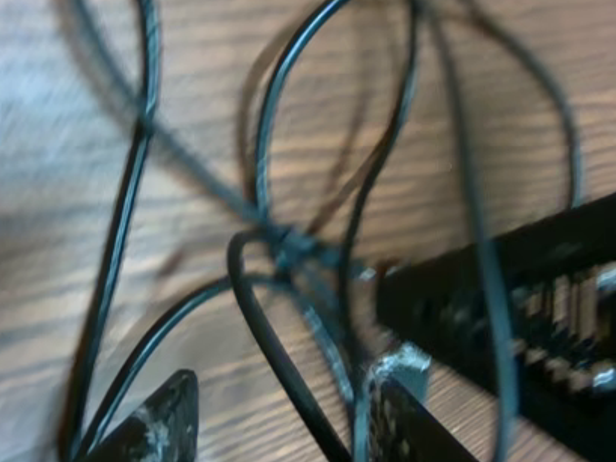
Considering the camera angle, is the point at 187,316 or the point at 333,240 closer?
the point at 187,316

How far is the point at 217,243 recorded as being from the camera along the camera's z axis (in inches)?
6.37

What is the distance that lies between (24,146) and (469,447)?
0.734 ft

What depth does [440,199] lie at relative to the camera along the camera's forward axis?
0.22m

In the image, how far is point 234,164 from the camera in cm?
16.5

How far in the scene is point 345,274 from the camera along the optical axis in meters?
0.19

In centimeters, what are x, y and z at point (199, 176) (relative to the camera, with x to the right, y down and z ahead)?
(-3.5, -1.8, 15.8)

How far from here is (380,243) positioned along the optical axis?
20.1cm

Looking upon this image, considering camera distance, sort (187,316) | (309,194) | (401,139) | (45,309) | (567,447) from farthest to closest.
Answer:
(401,139), (309,194), (187,316), (45,309), (567,447)

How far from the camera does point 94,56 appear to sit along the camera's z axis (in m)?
0.14

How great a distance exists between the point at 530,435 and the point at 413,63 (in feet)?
0.66

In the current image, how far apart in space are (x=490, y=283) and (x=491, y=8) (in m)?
0.17

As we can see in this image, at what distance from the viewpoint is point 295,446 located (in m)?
0.18

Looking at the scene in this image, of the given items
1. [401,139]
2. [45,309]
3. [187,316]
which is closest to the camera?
[45,309]

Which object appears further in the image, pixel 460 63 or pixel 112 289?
pixel 460 63

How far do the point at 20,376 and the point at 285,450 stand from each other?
0.09 m

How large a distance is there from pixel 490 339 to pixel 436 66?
135 millimetres

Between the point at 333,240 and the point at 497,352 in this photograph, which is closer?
the point at 497,352

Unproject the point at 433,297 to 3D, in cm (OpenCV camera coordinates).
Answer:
(3.5, 1.9, 13.9)

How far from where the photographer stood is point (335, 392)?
0.621 ft

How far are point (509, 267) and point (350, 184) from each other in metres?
0.08

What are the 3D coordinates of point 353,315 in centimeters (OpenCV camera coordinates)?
(1.7, 3.3, 19.3)

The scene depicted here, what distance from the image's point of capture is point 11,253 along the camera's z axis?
12.9 cm
